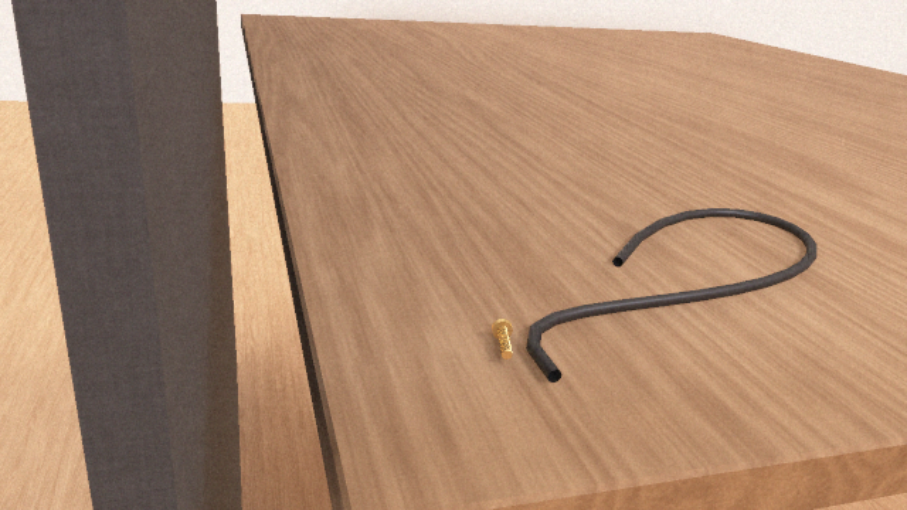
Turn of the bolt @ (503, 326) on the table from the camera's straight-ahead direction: 3°
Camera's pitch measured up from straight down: 67°
